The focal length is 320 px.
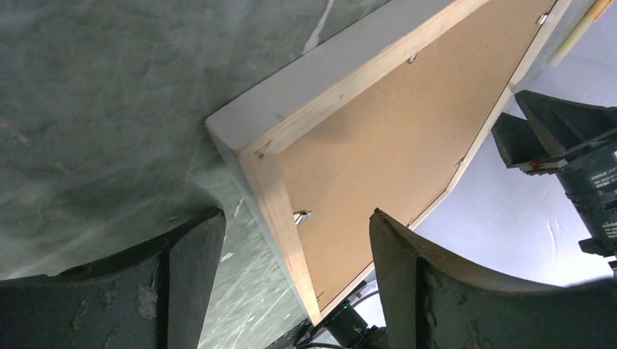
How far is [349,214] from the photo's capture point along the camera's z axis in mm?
275

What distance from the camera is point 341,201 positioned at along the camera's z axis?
0.239 metres

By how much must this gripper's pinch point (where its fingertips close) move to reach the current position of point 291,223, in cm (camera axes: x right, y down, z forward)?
(-0.3, 0.8, 2.0)

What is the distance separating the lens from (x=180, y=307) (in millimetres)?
98

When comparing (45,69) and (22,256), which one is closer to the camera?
(45,69)

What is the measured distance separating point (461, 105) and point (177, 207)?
0.873 ft

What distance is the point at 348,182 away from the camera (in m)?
0.223

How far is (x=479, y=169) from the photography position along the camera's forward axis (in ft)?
2.218

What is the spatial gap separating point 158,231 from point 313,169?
0.273 ft

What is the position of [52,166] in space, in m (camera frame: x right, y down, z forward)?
(-0.070, -0.003, 0.085)

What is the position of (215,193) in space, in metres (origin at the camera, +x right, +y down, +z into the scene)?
(-0.041, 0.008, 0.141)

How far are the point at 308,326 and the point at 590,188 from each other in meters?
0.429

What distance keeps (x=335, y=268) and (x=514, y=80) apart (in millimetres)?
300

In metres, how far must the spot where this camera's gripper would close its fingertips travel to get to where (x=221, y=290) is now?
0.100

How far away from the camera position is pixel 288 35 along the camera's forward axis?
0.112 m

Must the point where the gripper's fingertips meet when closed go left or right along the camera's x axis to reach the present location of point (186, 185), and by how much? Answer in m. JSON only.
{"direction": "left", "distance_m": 0.042}

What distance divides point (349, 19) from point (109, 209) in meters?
0.116

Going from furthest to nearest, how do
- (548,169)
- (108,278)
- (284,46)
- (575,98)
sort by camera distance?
(575,98), (548,169), (284,46), (108,278)

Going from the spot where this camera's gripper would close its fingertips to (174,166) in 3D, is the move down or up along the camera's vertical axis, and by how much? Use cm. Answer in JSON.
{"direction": "up", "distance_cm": 2.1}

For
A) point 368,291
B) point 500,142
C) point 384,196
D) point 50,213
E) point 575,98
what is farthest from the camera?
point 368,291

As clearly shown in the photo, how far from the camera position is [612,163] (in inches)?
13.03

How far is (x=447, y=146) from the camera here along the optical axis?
355mm

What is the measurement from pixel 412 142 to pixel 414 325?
200 millimetres

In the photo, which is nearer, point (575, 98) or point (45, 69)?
point (45, 69)

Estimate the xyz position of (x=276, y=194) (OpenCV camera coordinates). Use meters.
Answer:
(-0.013, 0.008, 0.138)

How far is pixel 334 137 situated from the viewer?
16.5 centimetres
